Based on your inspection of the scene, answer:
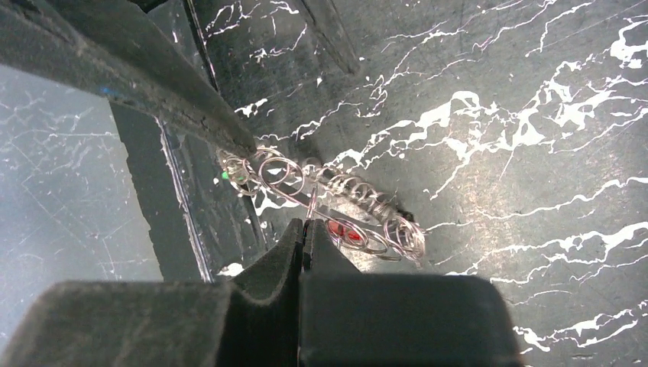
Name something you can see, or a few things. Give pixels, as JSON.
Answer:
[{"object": "keyring", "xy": [359, 206]}, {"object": "red key", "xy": [338, 232]}]

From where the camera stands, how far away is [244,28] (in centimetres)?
30.9

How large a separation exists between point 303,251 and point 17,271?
1.636 ft

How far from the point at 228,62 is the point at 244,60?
0.017 meters

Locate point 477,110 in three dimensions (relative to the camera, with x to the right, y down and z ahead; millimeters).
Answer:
(122, -61, 263)

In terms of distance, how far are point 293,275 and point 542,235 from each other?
0.815 ft

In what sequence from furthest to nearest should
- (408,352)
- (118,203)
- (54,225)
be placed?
(54,225), (118,203), (408,352)

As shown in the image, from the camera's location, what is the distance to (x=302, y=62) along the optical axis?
29.7 cm

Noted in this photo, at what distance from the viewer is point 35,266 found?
40.4 centimetres

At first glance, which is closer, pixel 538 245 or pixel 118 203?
pixel 538 245

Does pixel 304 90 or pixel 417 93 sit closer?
pixel 417 93

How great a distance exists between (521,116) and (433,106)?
0.218ft

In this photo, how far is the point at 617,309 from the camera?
24.7 centimetres

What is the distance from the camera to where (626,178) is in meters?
0.240

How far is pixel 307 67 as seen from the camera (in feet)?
0.971

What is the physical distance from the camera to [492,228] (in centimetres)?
26.6

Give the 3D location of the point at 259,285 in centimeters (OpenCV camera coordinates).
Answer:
(-1.5, 2.3, 7.6)

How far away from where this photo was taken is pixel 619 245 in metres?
0.244
